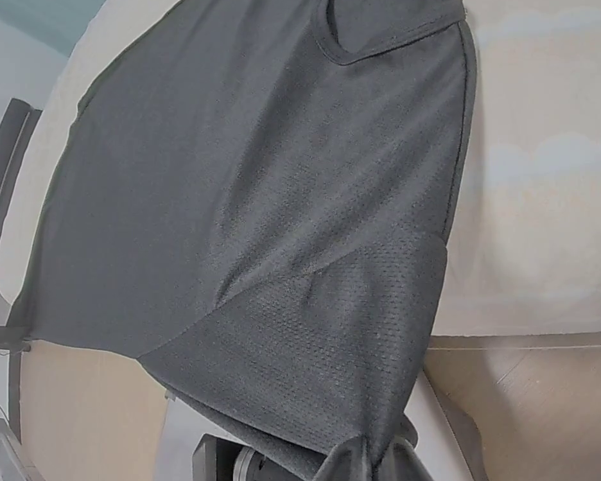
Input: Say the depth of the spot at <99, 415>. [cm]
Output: About 113.2cm.
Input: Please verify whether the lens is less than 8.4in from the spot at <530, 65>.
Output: Yep.
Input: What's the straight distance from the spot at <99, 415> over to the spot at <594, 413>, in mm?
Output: About 1530mm.
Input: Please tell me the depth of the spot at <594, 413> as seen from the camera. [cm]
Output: About 32.2cm.
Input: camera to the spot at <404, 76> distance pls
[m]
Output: About 0.162m.
